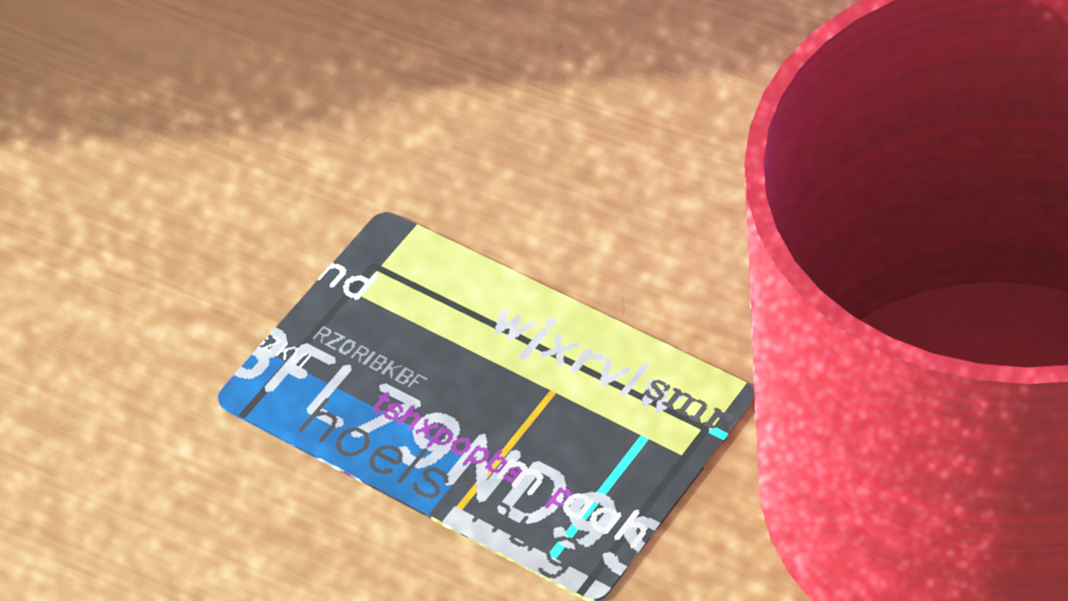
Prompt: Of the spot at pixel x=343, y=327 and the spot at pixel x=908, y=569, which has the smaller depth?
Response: The spot at pixel x=908, y=569.

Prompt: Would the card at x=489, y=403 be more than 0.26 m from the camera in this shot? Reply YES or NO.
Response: YES.

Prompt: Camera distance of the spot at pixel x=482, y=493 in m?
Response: Around 0.552 m.

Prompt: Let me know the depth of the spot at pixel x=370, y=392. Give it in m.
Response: Around 0.568 m.

